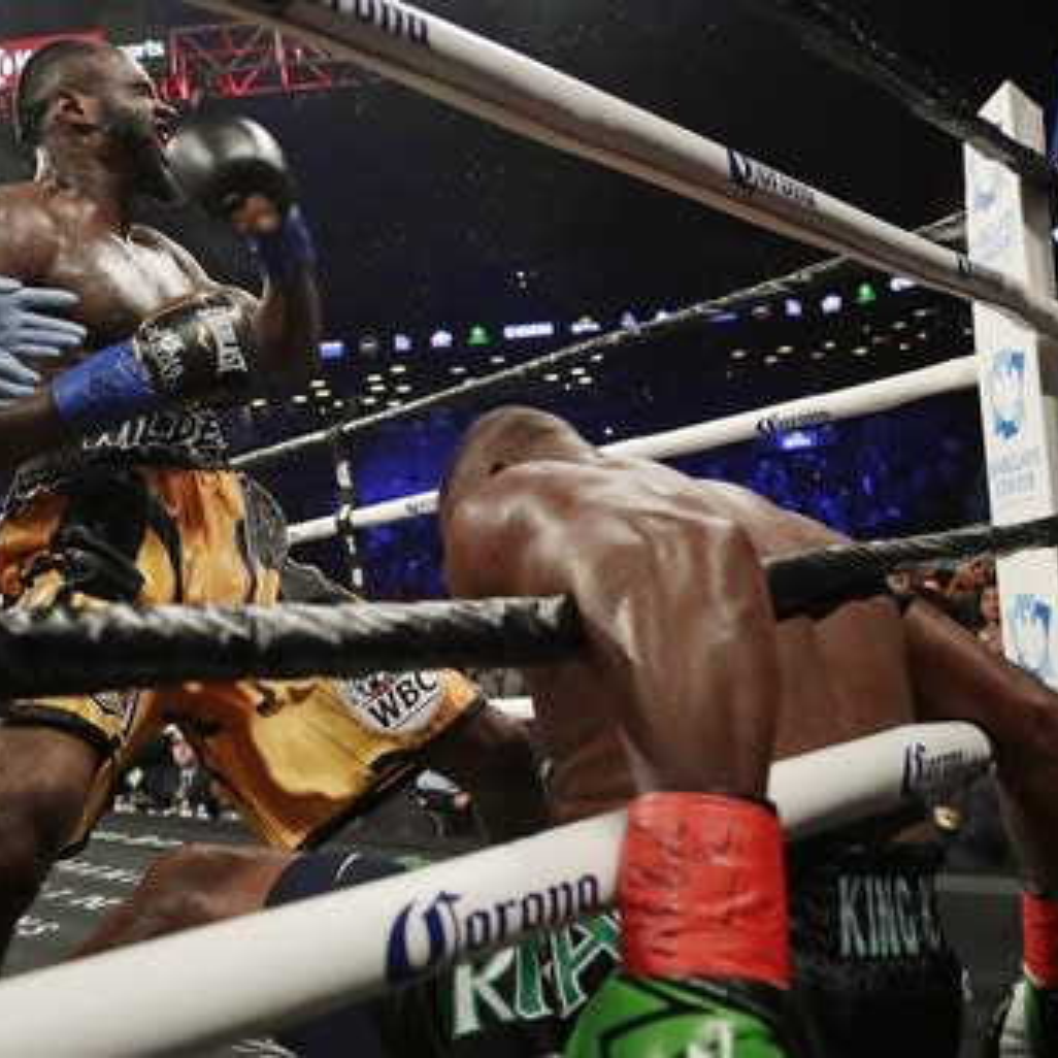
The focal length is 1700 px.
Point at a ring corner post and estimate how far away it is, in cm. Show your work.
Location: (1025, 400)
Edges: (1000, 91), (1044, 679)
Apparent span = √((1044 - 1000)² + (679 - 91)²) = 590 px
True span ≈ 106.0 cm
Distance = focal length · true span / apparent span = 1700 · 106.0 / 590 = 305.4 cm
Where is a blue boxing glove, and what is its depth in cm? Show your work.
Location: (162, 366)
Edges: (57, 409), (252, 329)
Apparent span = √((252 - 57)² + (409 - 329)²) = 211 px
True span ≈ 31.5 cm
Distance = focal length · true span / apparent span = 1700 · 31.5 / 211 = 253.8 cm
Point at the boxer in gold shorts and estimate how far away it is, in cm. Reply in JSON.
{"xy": [140, 511], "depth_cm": 276.1}
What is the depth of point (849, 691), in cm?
229.5
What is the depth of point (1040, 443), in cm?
301.9
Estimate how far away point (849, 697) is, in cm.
229.1
